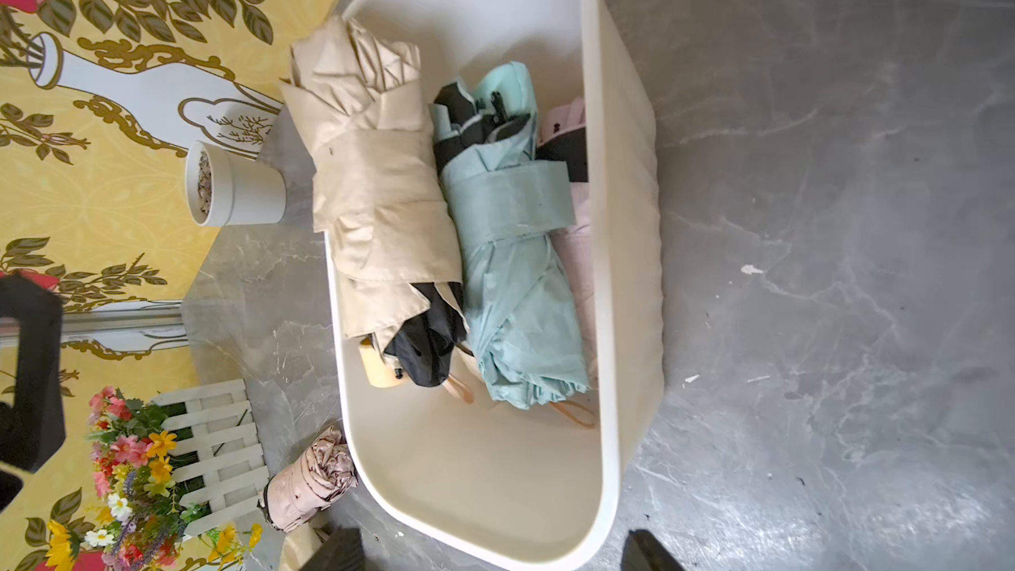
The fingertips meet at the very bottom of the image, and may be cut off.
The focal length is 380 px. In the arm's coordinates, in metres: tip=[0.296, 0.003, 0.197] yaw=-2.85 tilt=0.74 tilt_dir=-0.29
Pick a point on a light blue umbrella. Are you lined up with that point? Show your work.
Light blue umbrella: pixel (509, 193)
Going straight down, the gripper lands at: (665, 396)
Error right in the image ≈ -0.052 m
Error up in the image ≈ 0.106 m
Image right, in the arm's axes = (cos(yaw), sin(yaw)) = (cos(-2.85), sin(-2.85)) = (-0.958, -0.287)
Image up, in the arm's axes = (-sin(yaw), cos(yaw)) = (0.287, -0.958)
Move = error right * image right + error up * image up = -0.052 * (-0.958, -0.287) + 0.106 * (0.287, -0.958) = (0.080, -0.087) m
Target = tip + move = (0.296, 0.003) + (0.080, -0.087) = (0.376, -0.084) m
Distance to move = sqrt(0.080^2 + (-0.087)^2) = 0.118 m
Lined up (within 0.02 m)? 0.118 >= 0.02, so no
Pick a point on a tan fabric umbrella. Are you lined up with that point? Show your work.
Tan fabric umbrella: pixel (355, 99)
Going straight down, the gripper lands at: (665, 396)
Error right in the image ≈ -0.099 m
Error up in the image ≈ 0.140 m
Image right, in the arm's axes = (cos(yaw), sin(yaw)) = (cos(-2.85), sin(-2.85)) = (-0.958, -0.287)
Image up, in the arm's axes = (-sin(yaw), cos(yaw)) = (0.287, -0.958)
Move = error right * image right + error up * image up = -0.099 * (-0.958, -0.287) + 0.140 * (0.287, -0.958) = (0.135, -0.106) m
Target = tip + move = (0.296, 0.003) + (0.135, -0.106) = (0.431, -0.103) m
Distance to move = sqrt(0.135^2 + (-0.106)^2) = 0.172 m
Lined up (within 0.02 m)? 0.172 >= 0.02, so no
